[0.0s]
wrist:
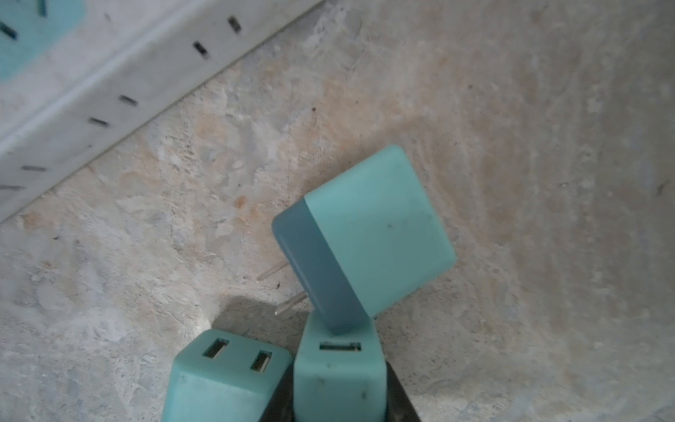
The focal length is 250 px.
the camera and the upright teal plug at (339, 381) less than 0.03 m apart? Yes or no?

no

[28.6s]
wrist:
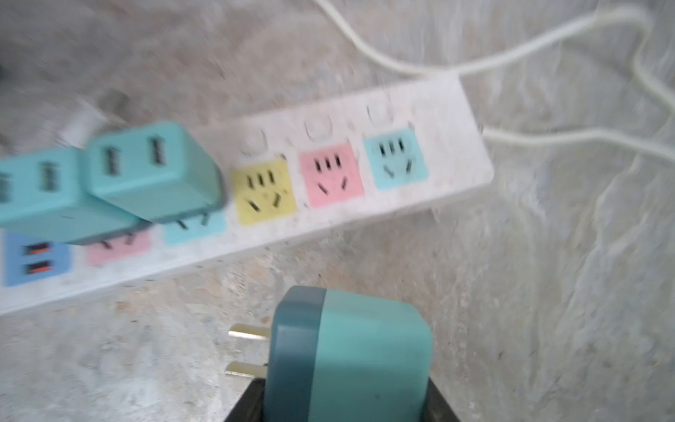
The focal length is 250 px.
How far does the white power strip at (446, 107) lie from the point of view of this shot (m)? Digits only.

0.182

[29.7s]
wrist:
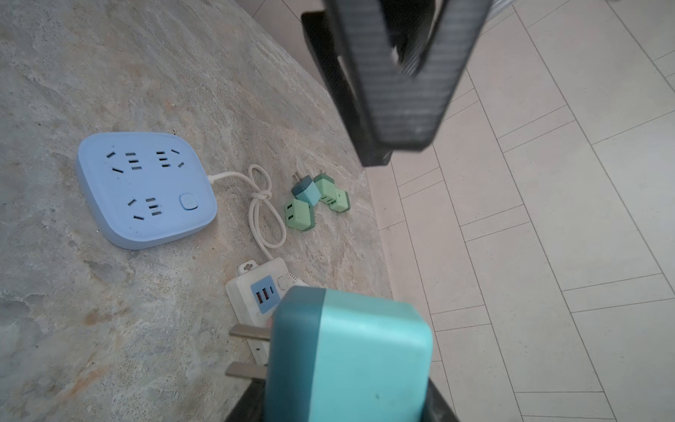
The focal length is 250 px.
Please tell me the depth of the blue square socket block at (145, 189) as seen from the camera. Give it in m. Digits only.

0.238

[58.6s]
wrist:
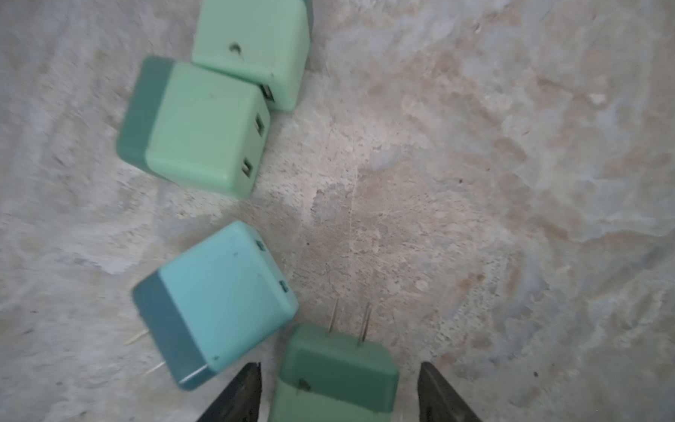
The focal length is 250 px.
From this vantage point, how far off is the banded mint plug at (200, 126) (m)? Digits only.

0.097

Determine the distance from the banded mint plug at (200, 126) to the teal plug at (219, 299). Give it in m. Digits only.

0.060

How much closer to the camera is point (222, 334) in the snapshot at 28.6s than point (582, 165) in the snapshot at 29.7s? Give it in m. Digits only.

0.340

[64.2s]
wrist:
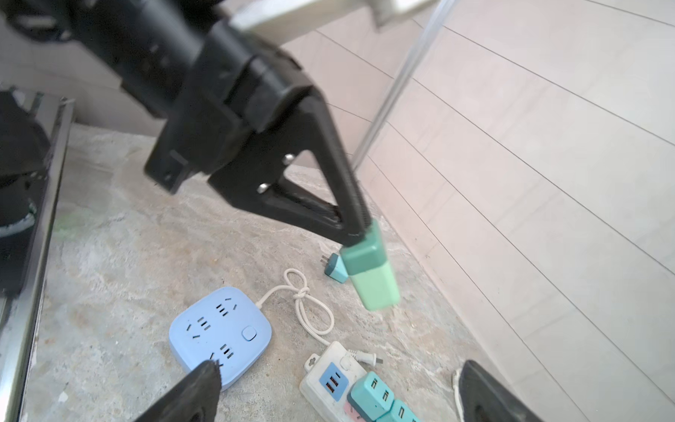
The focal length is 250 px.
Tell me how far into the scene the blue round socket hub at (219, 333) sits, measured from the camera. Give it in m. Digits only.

0.295

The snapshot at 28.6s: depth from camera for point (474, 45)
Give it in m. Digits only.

0.240

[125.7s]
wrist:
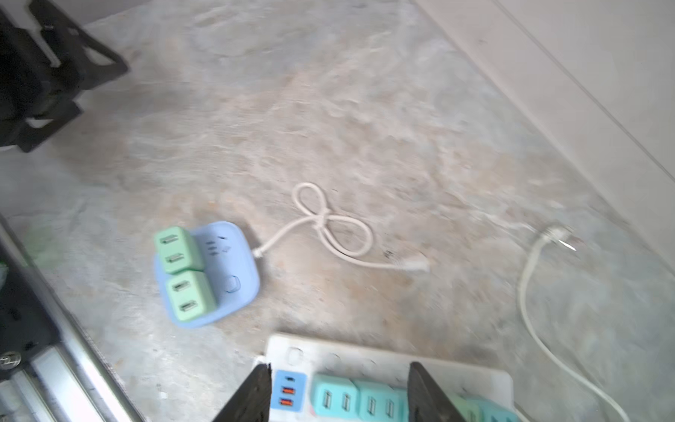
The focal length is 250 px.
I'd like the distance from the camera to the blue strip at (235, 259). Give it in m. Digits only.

0.286

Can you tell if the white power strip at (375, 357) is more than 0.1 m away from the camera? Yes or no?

yes

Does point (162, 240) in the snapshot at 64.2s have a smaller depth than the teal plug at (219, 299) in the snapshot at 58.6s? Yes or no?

no

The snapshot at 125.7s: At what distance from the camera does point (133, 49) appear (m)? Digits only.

0.395

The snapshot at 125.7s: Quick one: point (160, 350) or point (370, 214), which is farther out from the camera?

point (370, 214)

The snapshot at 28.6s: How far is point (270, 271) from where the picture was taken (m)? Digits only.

0.176

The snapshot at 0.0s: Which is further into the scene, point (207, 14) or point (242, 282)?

point (242, 282)

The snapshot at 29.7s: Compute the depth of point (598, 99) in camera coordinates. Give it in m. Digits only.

0.518

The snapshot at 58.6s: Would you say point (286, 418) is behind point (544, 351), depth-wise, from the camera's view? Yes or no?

no

